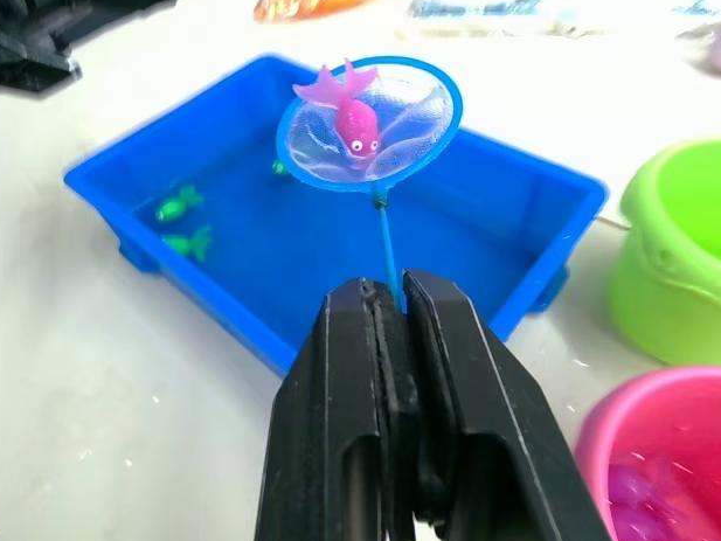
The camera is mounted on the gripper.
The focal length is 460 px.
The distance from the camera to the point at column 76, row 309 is 13.2 inches.
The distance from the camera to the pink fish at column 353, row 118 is 7.3 inches.
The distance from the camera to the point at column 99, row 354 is 12.2 inches.
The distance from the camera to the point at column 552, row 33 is 20.7 inches.
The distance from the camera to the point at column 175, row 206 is 13.6 inches.
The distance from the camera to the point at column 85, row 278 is 13.9 inches.
